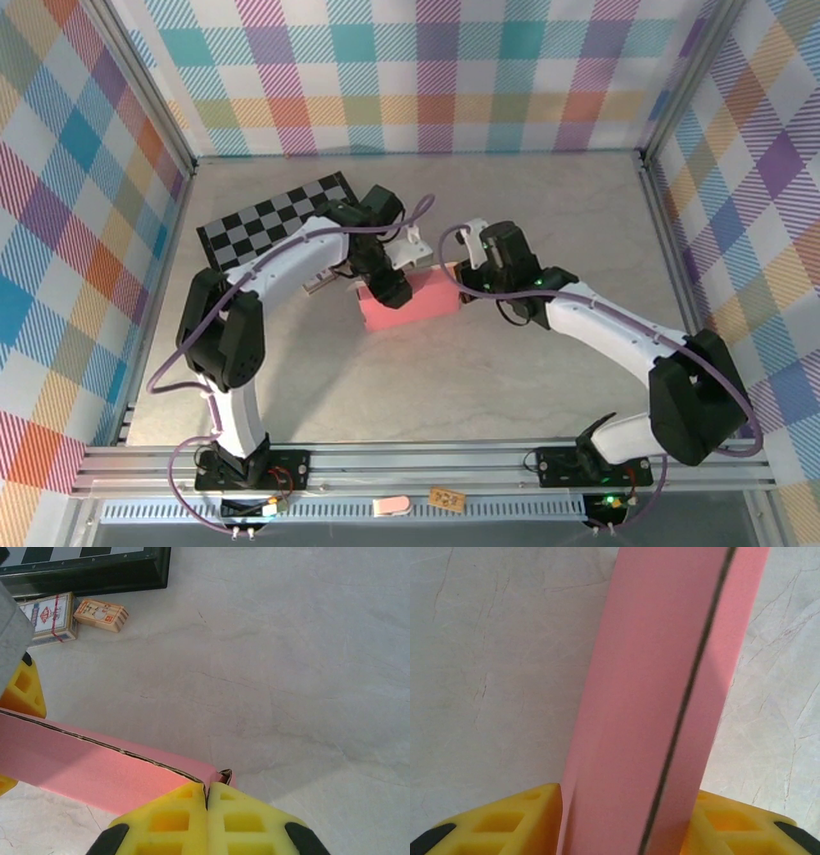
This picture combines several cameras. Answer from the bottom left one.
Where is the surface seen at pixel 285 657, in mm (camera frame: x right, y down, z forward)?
(85, -46, 257)

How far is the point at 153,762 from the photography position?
10.3 centimetres

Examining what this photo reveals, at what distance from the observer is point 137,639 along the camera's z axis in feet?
0.961

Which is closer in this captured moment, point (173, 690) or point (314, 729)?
point (314, 729)

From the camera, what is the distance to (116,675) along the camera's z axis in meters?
0.279

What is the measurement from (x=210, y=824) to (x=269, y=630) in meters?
0.245

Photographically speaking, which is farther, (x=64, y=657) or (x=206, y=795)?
(x=64, y=657)

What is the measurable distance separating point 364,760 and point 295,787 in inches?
2.48

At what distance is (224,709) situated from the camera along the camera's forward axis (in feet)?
0.807

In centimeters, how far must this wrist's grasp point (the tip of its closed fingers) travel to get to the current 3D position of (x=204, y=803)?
1.9

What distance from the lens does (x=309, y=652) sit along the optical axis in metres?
0.255

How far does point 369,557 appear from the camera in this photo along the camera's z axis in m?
0.287

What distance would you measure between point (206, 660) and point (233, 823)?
212 millimetres

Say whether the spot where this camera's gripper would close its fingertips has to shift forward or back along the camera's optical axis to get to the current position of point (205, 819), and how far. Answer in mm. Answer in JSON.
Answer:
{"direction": "back", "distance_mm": 27}

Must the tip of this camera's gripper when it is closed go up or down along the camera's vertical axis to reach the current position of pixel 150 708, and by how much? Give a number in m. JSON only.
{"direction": "up", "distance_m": 0.028}

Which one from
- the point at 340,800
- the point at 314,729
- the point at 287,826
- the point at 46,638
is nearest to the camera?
the point at 287,826

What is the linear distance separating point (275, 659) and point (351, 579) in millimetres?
132

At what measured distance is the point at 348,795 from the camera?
20.4 cm

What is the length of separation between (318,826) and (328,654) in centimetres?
15.8

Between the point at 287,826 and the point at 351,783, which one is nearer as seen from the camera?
the point at 287,826

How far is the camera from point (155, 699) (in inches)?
10.28

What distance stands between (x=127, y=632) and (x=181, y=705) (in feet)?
0.390

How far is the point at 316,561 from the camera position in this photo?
29.7 cm

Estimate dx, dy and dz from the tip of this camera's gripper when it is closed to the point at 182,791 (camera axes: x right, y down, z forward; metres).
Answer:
(-0.008, -0.006, -0.010)

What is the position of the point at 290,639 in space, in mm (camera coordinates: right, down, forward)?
(92, -65, 264)

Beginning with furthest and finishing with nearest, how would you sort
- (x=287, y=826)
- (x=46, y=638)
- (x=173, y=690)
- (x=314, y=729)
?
(x=46, y=638) > (x=173, y=690) > (x=314, y=729) > (x=287, y=826)

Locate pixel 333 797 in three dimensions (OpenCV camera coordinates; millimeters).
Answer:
(108, 78, 205)
